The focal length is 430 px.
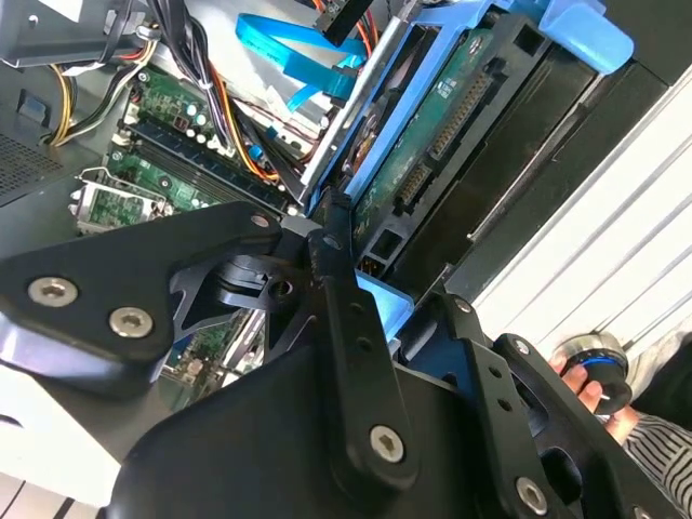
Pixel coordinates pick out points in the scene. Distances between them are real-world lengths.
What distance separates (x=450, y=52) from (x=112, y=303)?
114mm

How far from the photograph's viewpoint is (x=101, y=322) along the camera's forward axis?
0.218 feet

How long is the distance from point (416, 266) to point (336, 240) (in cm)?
2.6

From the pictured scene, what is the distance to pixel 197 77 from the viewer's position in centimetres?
27.2

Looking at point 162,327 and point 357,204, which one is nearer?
point 162,327

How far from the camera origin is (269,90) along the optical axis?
0.934 feet

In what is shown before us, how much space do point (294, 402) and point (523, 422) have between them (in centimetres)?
4.7

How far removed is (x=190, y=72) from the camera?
0.269 m

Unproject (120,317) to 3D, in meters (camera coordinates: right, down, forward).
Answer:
(-0.036, 0.010, 0.069)

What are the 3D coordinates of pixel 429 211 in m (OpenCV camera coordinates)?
(0.025, -0.013, 0.124)

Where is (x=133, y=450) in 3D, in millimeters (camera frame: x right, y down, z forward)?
(-28, 26, 57)

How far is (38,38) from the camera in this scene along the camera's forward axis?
211mm

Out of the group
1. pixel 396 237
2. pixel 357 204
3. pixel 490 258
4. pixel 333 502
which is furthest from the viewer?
pixel 490 258

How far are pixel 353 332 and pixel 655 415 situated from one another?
33.88 inches

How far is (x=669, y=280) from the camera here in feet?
1.286

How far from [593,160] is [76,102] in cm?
34.8

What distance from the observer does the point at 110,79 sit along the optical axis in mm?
335

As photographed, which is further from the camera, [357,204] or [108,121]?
[108,121]

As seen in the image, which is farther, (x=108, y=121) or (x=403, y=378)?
(x=108, y=121)

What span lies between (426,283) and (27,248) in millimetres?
332

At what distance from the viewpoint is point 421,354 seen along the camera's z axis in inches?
4.83

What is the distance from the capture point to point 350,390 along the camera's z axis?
0.071 meters

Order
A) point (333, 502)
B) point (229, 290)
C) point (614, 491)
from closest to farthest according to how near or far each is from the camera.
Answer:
point (333, 502)
point (614, 491)
point (229, 290)
